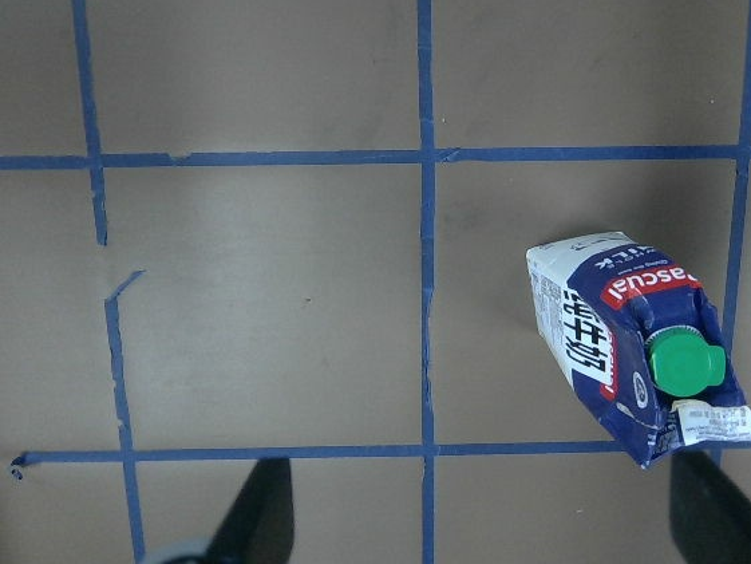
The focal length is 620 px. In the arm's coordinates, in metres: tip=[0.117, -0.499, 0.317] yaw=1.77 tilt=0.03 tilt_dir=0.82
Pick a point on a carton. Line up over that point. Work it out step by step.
Carton: at (629, 336)
Spot straight below the gripper: (440, 261)
Error right in the picture ≈ 0.086 m
Error up in the picture ≈ -0.010 m
Picture right, in the arm's axes = (cos(yaw), sin(yaw)) = (cos(1.77), sin(1.77)) = (-0.198, 0.980)
Picture up, in the arm's axes = (-sin(yaw), cos(yaw)) = (-0.980, -0.198)
Move = error right × picture right + error up × picture up = 0.086 × (-0.198, 0.980) + (-0.010) × (-0.980, -0.198) = (-0.007, 0.086) m
New position = tip + move = (0.117, -0.499) + (-0.007, 0.086) = (0.110, -0.413) m
Distance to move = √((-0.007)² + 0.086²) = 0.086 m
Lined up before moving (within 0.02 m)? 0.086 ≥ 0.02, so no
